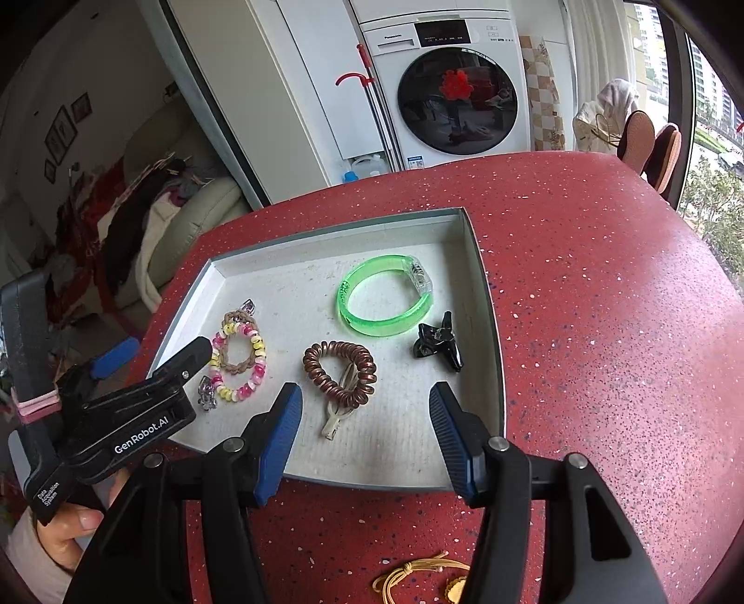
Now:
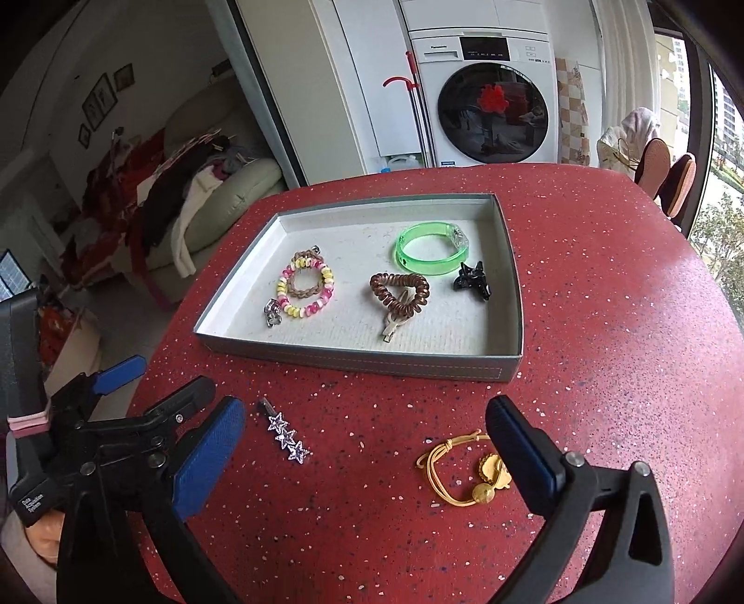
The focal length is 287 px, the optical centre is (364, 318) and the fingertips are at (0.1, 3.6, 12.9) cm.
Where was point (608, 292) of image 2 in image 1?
[617, 330]
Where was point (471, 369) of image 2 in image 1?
[436, 477]
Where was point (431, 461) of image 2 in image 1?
[387, 587]
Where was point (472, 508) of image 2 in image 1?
out of view
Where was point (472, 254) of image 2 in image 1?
[438, 296]
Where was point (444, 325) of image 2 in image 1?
[401, 412]
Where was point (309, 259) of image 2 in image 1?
[238, 323]
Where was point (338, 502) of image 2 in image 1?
out of view
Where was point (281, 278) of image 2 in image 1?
[212, 348]
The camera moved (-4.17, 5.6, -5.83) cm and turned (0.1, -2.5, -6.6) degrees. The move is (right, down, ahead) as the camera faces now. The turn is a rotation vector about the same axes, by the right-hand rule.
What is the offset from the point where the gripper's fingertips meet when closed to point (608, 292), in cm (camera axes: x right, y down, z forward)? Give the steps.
Match in image 1: (617, 330)
Lens distortion: too large to triangulate
Depth by eye ≈ 20.0 cm
Right of the camera ≈ 23.5 cm
Down from the camera ≈ -2.5 cm
From the fingertips = (right, down, depth) - fingertips = (23.5, -2.5, 20.0) - (0.1, 3.6, 12.9) = (23.4, -6.1, 7.1) cm
Between the fingers? no
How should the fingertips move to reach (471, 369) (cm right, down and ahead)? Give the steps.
Match in image 1: (436, 477)
Lens distortion: too large to triangulate
Depth by eye ≈ 17.6 cm
Right of the camera ≈ 7.0 cm
Down from the camera ≈ 3.4 cm
From the fingertips = (right, down, depth) - fingertips = (7.0, 3.4, 17.6) - (0.1, 3.6, 12.9) = (6.9, -0.2, 4.7) cm
Between the fingers? no
